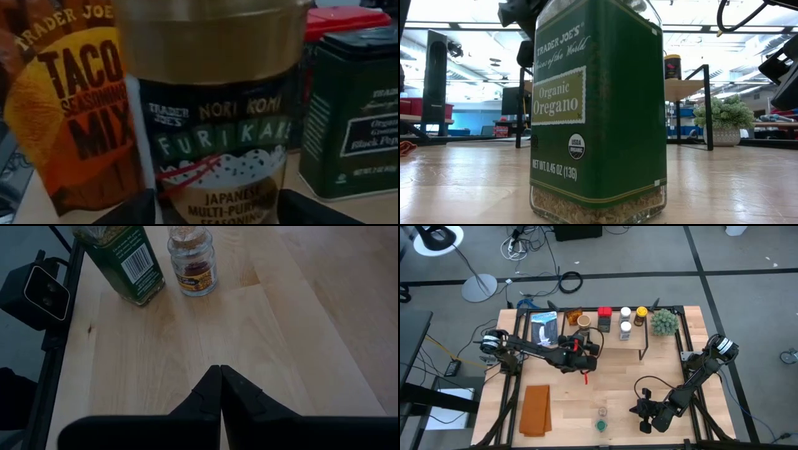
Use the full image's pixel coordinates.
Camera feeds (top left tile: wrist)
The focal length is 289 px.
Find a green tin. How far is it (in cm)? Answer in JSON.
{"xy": [377, 117], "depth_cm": 13.1}
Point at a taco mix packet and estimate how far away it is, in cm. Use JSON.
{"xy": [79, 108], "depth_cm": 13.5}
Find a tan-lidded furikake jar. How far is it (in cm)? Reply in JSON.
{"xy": [217, 160], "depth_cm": 8.7}
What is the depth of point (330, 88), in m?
0.131
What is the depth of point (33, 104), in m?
0.127
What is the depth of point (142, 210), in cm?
8.7
